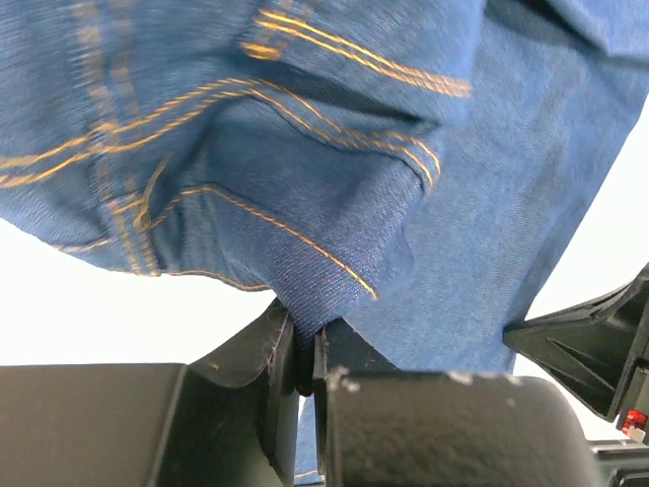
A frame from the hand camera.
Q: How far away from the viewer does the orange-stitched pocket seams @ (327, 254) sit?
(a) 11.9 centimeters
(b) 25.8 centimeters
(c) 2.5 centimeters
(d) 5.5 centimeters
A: (a) 11.9 centimeters
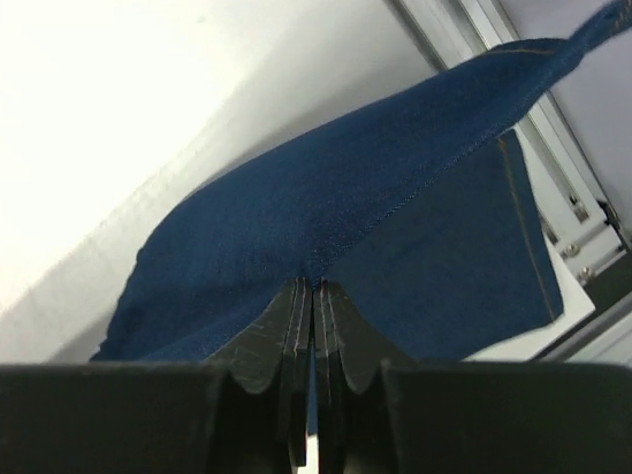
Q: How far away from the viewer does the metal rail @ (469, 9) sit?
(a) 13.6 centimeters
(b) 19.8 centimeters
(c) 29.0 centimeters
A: (c) 29.0 centimeters
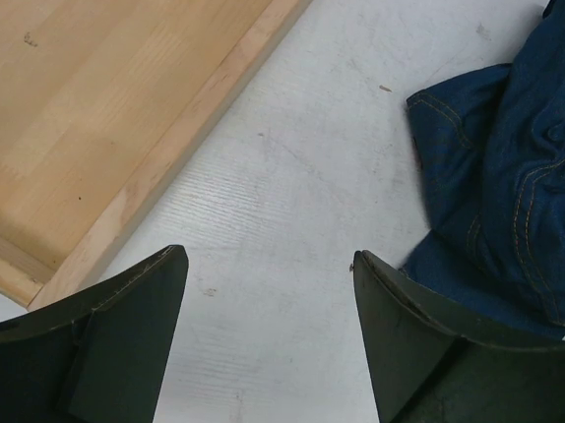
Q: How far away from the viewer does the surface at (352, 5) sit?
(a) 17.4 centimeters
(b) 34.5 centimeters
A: (b) 34.5 centimeters
